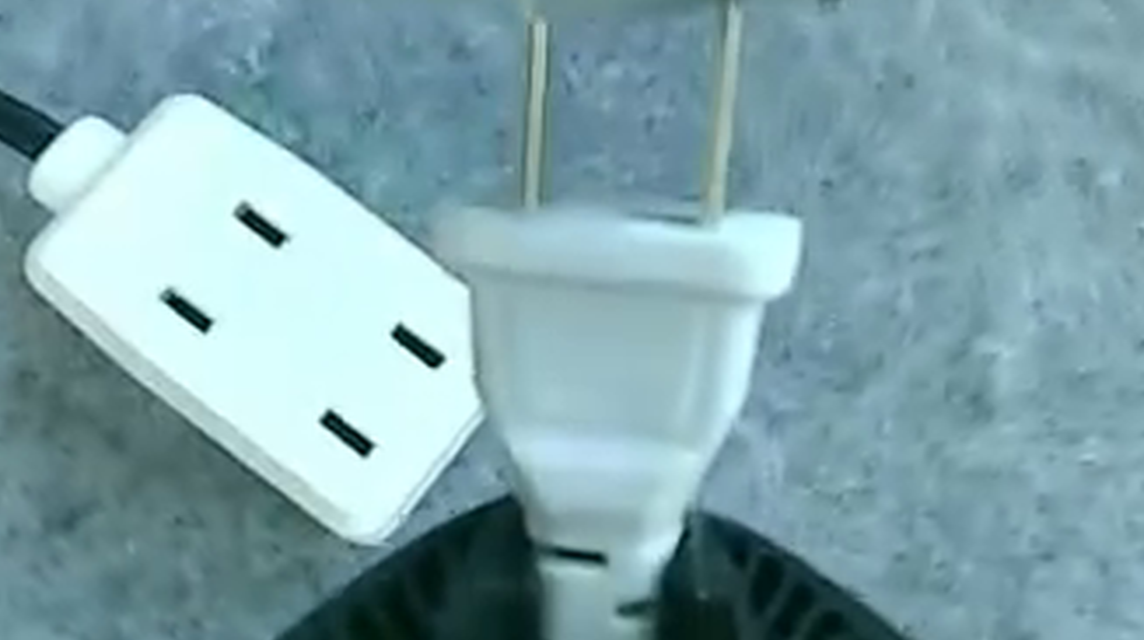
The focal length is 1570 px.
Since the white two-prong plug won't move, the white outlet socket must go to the right in the image to meet it.
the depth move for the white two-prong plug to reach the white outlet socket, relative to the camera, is farther
